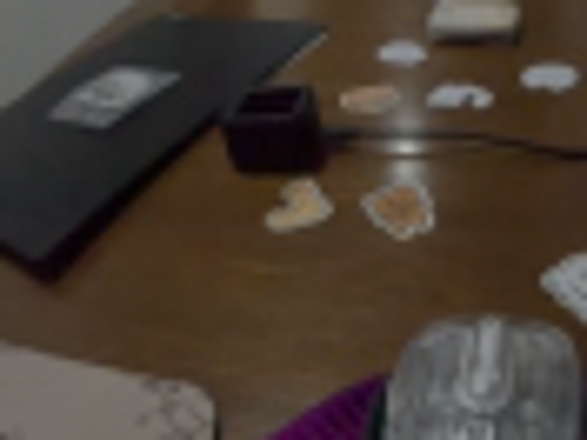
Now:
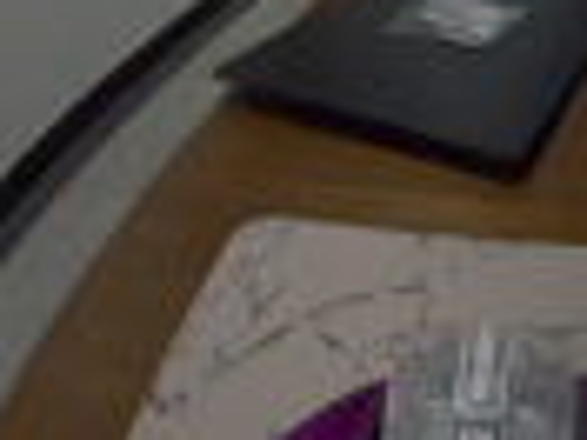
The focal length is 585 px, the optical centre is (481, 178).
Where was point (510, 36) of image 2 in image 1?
[140, 111]
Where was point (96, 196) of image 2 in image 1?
out of view
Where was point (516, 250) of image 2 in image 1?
[11, 355]
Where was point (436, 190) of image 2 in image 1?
out of view
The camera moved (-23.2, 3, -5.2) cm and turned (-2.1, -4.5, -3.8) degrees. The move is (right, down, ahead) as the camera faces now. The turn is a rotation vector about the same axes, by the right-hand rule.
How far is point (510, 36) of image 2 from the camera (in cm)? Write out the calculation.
Match in image 1: (140, 111)
Lens distortion: too large to triangulate
Depth by eye ~ 42.7 cm
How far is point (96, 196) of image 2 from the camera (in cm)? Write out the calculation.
Match in image 1: out of view, so can't triangulate
Depth by eye ~ 144.2 cm
